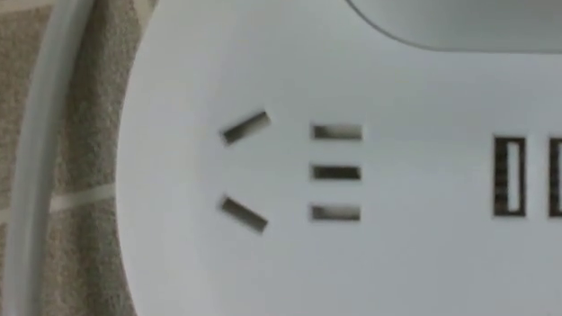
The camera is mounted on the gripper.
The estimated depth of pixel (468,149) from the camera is 4.9 in.
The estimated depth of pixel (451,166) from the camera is 4.9 in.
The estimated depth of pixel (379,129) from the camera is 4.9 in.
